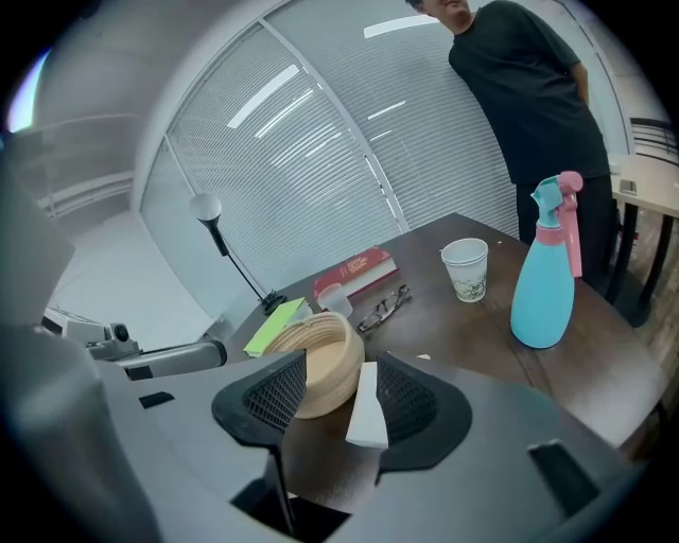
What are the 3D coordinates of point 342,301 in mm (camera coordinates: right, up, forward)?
(3, -69, 378)

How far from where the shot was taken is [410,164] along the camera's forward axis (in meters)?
0.623

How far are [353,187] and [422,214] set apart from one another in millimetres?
366

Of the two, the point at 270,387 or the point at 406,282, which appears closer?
the point at 270,387

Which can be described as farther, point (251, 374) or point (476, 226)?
point (476, 226)

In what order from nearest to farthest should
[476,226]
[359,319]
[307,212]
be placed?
[359,319]
[476,226]
[307,212]

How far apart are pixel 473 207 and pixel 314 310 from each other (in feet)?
2.936

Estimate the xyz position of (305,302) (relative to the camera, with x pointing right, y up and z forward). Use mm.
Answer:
(-130, -109, 567)

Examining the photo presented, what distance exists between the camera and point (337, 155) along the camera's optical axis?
2.153ft

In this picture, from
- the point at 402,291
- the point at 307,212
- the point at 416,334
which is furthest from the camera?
the point at 307,212

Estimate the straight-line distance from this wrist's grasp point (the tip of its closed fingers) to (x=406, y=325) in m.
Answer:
0.217

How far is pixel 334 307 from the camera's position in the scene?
0.379 metres

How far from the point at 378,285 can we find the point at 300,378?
375 millimetres

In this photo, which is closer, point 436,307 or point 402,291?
point 436,307

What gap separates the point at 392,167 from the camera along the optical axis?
0.644m

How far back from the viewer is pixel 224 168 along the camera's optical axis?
0.740 metres

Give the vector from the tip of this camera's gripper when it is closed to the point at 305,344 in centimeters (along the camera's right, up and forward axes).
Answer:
(-6.7, -9.5, 20.5)

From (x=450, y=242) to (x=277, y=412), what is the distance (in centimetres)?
53.4

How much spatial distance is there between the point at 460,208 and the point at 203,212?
119.5 centimetres

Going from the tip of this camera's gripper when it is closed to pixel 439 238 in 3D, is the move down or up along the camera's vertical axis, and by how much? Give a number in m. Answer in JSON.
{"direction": "up", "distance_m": 0.169}

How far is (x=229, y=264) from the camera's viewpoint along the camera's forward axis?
1083 mm

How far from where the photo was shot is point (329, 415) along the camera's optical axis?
19.4 cm

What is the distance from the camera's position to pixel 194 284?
1303 millimetres

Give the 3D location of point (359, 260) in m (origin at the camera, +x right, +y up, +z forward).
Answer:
(0.062, 0.043, 0.539)

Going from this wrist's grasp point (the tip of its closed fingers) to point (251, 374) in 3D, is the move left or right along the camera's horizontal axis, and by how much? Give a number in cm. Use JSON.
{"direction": "left", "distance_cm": 3.6}

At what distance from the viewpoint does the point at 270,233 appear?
2.963 feet

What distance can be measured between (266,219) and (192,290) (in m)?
1.364
